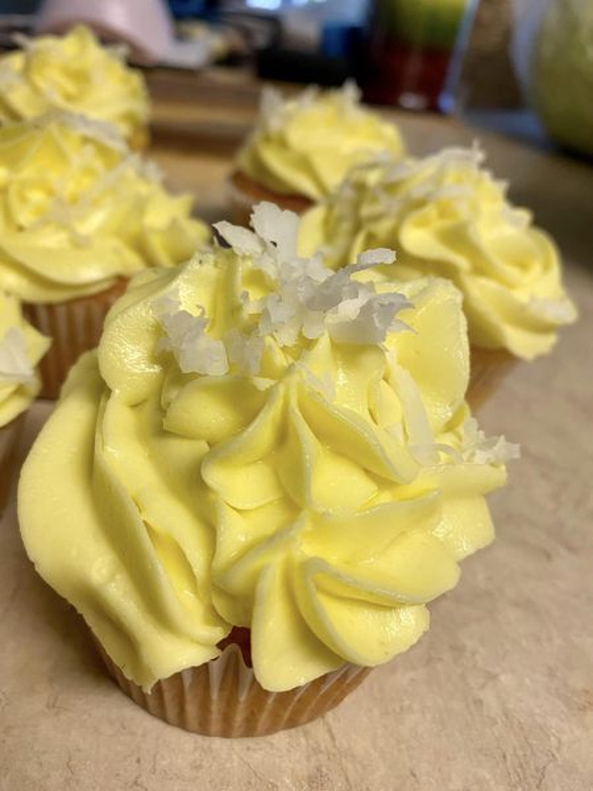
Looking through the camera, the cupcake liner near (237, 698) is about 28 cm away.
